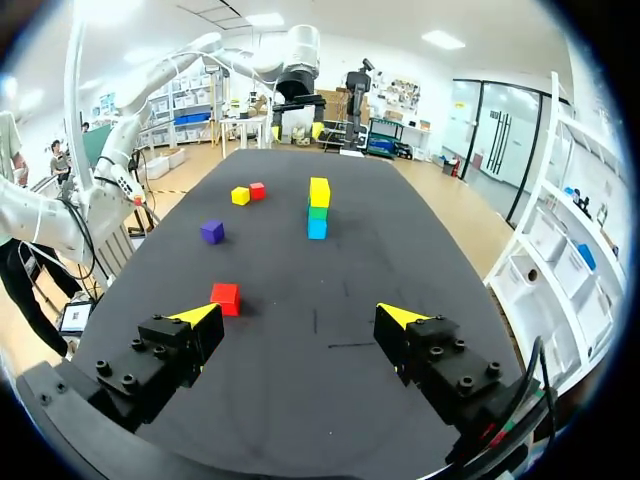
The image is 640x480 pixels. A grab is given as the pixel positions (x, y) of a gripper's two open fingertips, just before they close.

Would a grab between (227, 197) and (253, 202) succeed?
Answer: Yes

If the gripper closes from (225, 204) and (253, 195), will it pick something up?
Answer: No

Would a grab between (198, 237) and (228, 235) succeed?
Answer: Yes

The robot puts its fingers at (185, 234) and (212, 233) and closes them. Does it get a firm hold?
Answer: No

